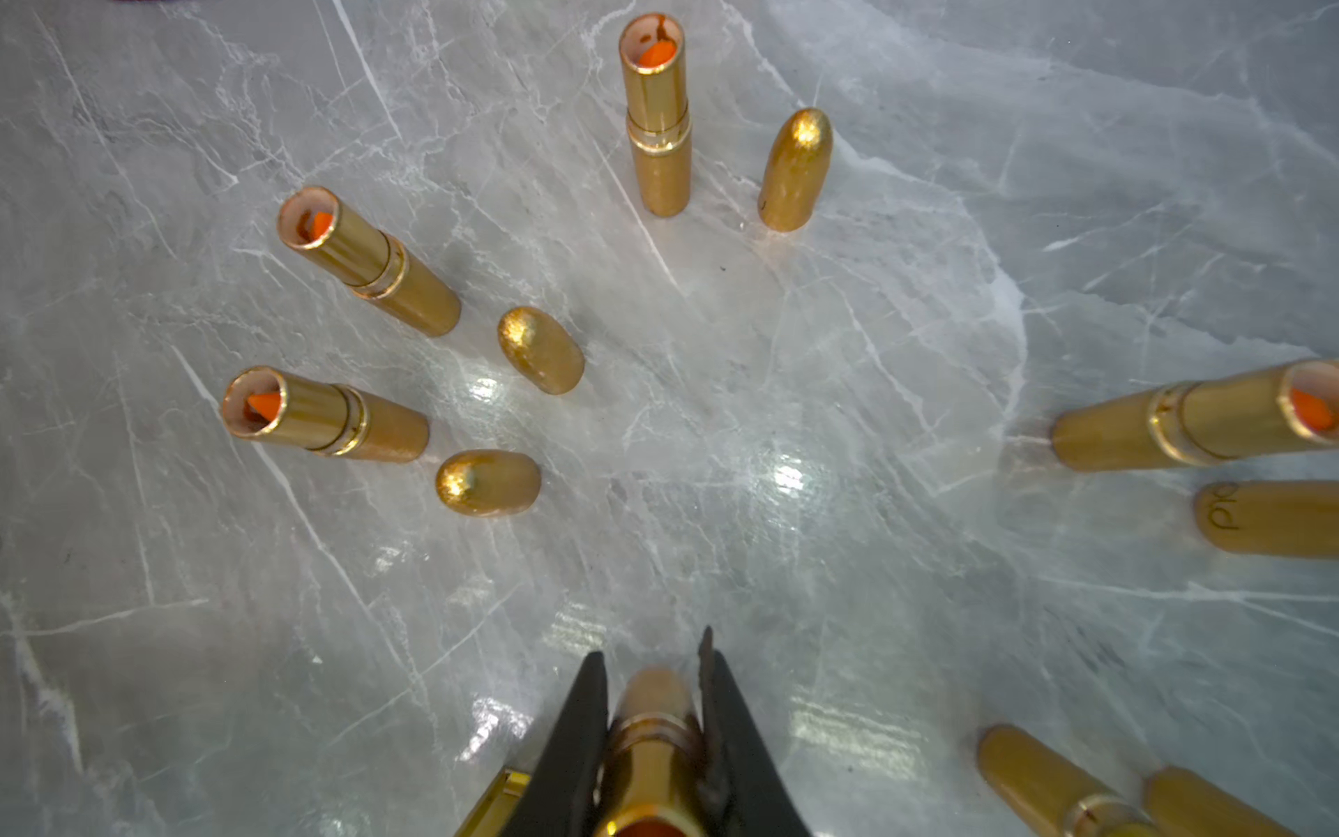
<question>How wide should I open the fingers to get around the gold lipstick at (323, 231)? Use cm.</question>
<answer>1.8 cm.</answer>
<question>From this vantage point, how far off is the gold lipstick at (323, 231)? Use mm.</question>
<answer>116 mm.</answer>
